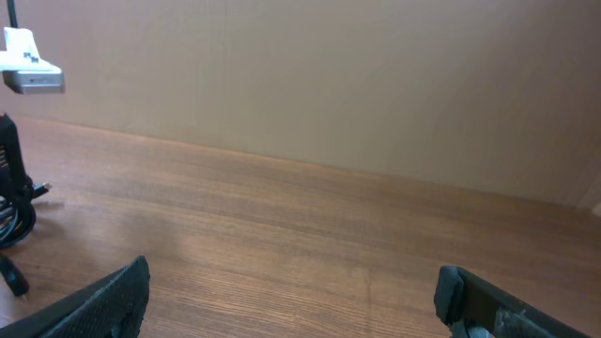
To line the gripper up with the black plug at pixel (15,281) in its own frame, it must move 135mm down.
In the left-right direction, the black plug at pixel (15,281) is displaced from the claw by 255mm to the left.
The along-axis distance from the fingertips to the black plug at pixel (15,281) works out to 132mm.
